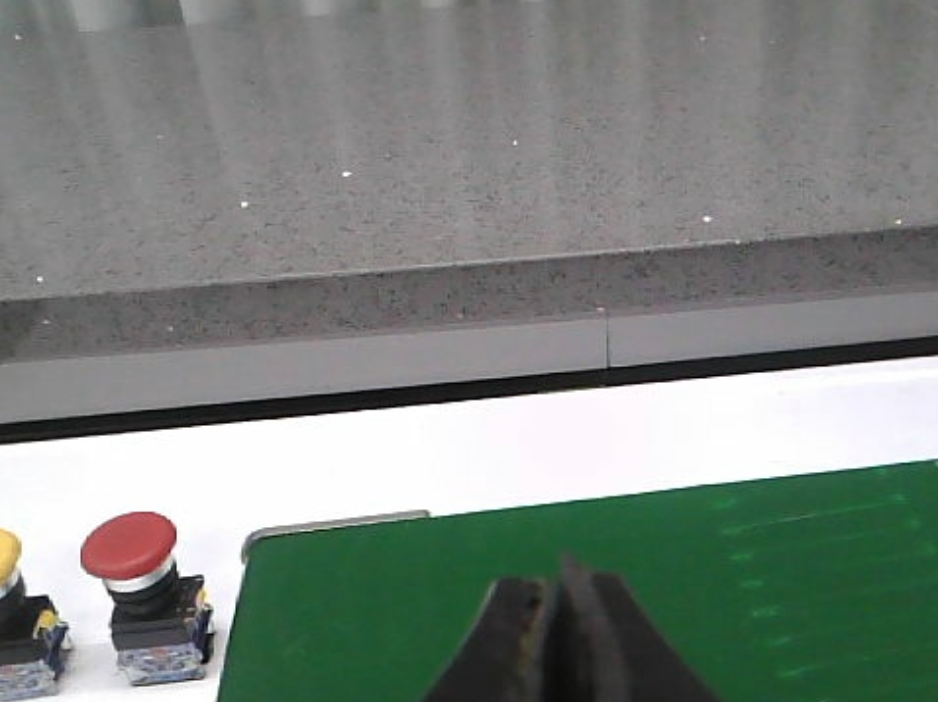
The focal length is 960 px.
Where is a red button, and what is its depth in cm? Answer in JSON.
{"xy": [132, 544], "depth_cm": 40.7}
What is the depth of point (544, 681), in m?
0.11
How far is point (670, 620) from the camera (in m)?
0.36
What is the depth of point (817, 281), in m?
0.58
